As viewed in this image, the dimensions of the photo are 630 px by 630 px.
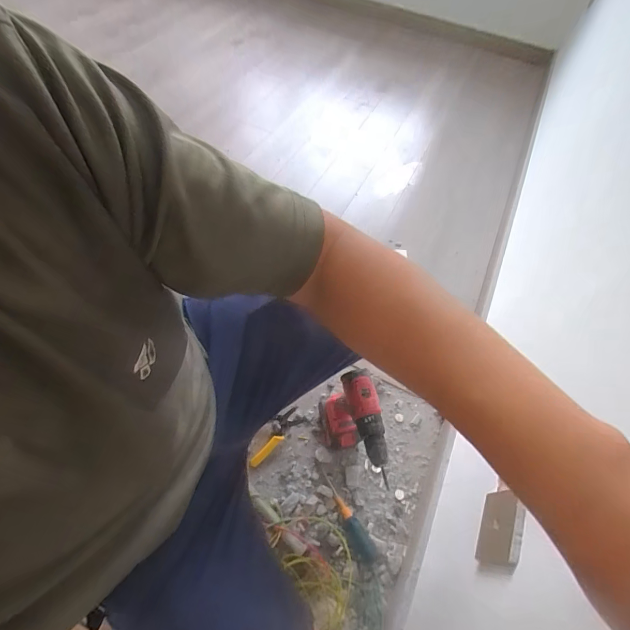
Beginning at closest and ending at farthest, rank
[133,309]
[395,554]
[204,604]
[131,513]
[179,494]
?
[133,309], [131,513], [179,494], [204,604], [395,554]

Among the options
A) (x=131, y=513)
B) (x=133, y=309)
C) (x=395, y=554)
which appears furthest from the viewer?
(x=395, y=554)

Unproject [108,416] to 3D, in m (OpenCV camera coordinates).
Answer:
(-0.127, 0.063, 0.220)

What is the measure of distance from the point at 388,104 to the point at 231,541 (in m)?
1.751

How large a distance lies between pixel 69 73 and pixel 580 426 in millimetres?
305

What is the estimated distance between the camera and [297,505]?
0.750 m

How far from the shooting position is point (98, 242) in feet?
0.657

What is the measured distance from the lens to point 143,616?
439mm

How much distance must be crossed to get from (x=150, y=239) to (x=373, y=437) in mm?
509

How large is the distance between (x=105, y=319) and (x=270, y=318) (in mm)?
309

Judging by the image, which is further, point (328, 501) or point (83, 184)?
point (328, 501)

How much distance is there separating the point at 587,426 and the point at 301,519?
2.257ft

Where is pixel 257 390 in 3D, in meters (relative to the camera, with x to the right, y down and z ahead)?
(-0.086, 0.113, 0.536)

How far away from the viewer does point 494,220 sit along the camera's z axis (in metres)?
1.727

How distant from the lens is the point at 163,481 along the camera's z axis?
1.056 feet

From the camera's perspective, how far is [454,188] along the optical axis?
5.622 feet

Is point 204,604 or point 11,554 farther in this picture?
point 204,604

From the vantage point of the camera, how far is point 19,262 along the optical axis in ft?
0.564

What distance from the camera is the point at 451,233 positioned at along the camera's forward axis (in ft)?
5.768

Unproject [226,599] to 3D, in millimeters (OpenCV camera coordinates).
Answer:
(-115, 370, 466)

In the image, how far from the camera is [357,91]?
1.623 m

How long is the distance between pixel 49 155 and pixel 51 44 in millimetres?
58
